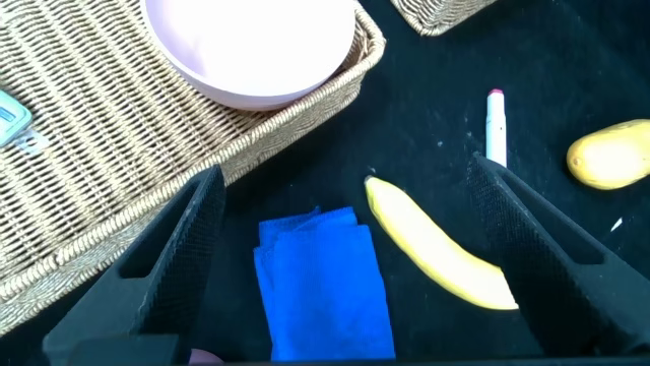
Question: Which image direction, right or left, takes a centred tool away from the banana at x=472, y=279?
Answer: Left

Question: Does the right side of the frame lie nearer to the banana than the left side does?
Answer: Yes

